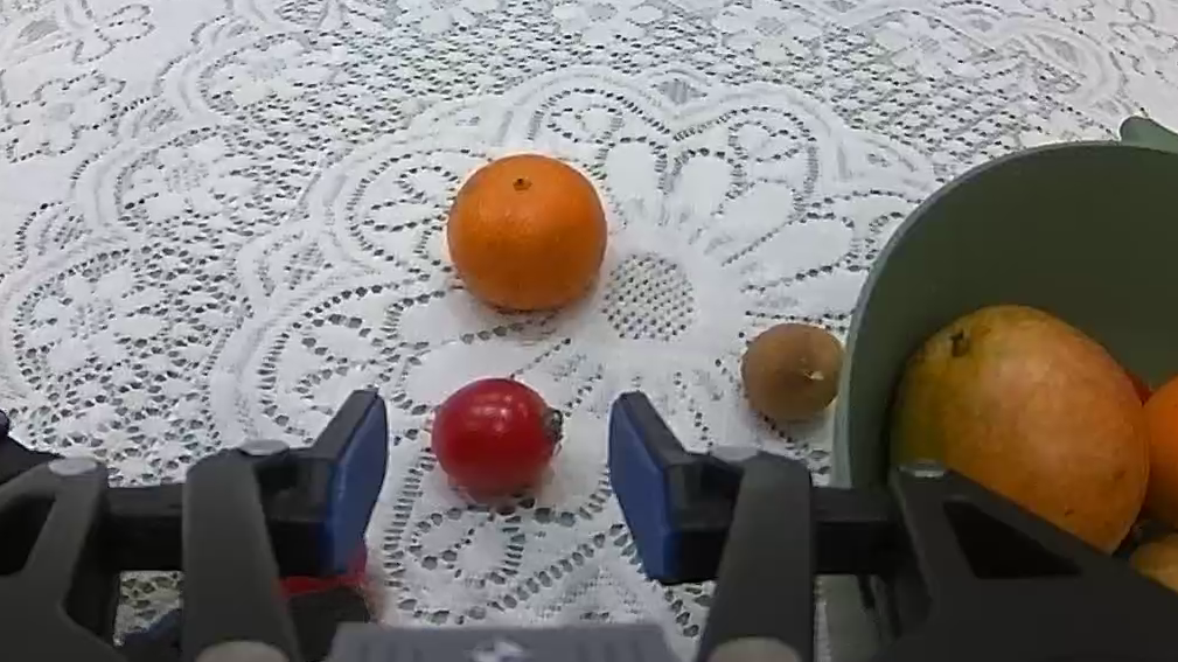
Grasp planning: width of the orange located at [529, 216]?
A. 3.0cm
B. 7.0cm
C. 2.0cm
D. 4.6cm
D
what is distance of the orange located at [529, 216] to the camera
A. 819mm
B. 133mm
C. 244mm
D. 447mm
C
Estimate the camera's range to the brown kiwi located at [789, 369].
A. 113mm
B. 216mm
B
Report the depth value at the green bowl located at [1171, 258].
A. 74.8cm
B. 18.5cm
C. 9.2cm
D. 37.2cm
B
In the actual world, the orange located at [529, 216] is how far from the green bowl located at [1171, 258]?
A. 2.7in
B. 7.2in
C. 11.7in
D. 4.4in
B
